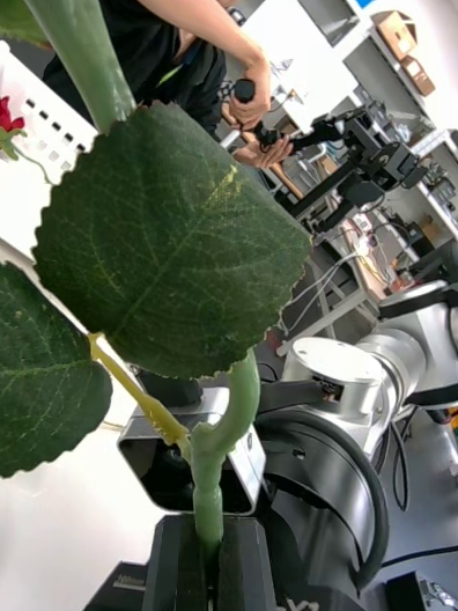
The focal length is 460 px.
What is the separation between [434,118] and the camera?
16.857 feet

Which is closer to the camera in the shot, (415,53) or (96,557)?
(96,557)

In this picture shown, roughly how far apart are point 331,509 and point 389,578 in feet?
8.516

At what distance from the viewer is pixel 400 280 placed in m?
3.143

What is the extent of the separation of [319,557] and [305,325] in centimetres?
337.9

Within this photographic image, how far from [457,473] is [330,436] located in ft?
16.068

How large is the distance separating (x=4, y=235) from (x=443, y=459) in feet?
15.298

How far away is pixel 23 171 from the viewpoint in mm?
711

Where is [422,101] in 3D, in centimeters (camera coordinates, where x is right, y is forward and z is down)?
(215.3, 507.6, -227.7)

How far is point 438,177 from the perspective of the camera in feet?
17.287

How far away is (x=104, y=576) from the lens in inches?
17.14

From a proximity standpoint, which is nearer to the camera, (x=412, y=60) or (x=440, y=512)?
(x=440, y=512)

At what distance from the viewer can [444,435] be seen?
469.4 cm

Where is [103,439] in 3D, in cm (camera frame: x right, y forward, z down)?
(-14.9, 53.5, 15.9)

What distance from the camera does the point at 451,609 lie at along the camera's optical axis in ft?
7.119

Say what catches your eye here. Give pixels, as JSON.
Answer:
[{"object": "stem", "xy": [215, 478]}]

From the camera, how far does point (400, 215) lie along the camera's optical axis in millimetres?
5362

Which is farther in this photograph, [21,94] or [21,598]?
[21,94]
